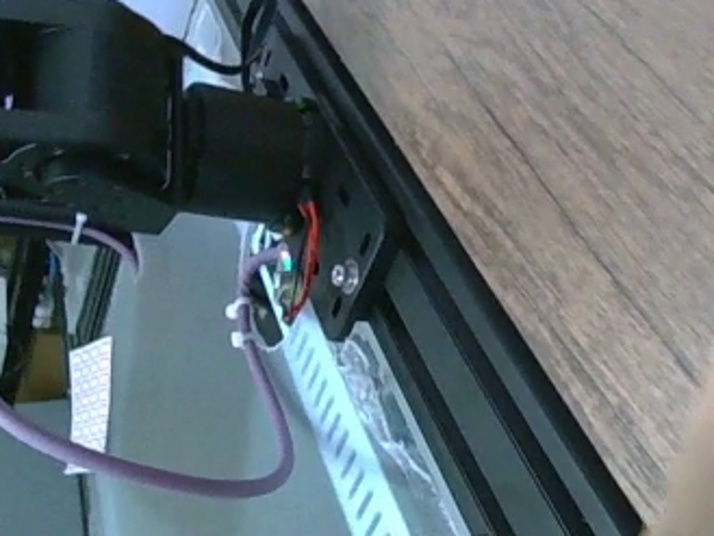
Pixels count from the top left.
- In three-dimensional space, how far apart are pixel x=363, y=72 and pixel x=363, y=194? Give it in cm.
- About 7.2 cm.
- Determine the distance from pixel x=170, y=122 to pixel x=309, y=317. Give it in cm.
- About 11.4 cm.
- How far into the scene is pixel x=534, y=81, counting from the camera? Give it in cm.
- About 28.8 cm.
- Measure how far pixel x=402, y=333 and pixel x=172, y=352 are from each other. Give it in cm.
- About 33.1 cm.
